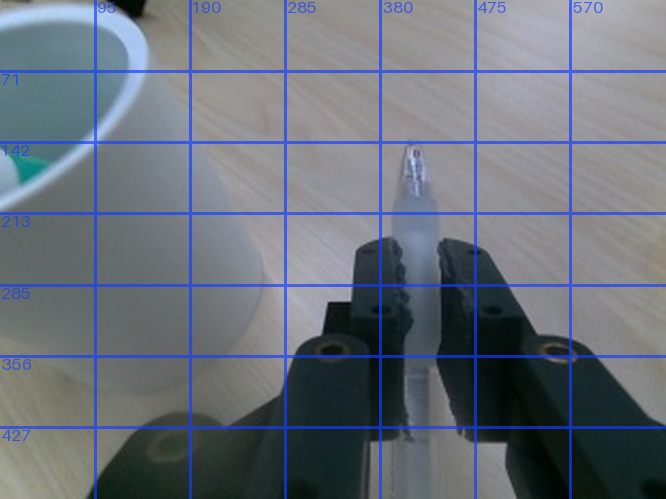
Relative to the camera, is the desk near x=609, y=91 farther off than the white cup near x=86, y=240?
Yes
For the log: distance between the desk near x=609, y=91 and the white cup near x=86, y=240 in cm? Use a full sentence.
The distance separating the desk near x=609, y=91 and the white cup near x=86, y=240 is roughly 22.9 centimeters.
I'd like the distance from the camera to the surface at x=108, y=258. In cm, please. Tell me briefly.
The depth of the surface at x=108, y=258 is 11.7 centimeters.
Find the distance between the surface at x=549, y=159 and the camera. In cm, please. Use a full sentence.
Seen from the camera, the surface at x=549, y=159 lies at a depth of 19.7 centimeters.
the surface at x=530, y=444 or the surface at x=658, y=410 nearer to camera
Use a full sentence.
In this photo, of the surface at x=530, y=444 and the surface at x=658, y=410, the one closer to the camera is the surface at x=530, y=444.
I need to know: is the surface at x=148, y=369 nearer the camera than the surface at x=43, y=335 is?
No
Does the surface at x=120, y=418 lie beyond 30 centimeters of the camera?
No
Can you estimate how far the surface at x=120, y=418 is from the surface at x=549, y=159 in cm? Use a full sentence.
The Euclidean distance from the surface at x=549, y=159 to the surface at x=120, y=418 measures 19.7 centimeters.
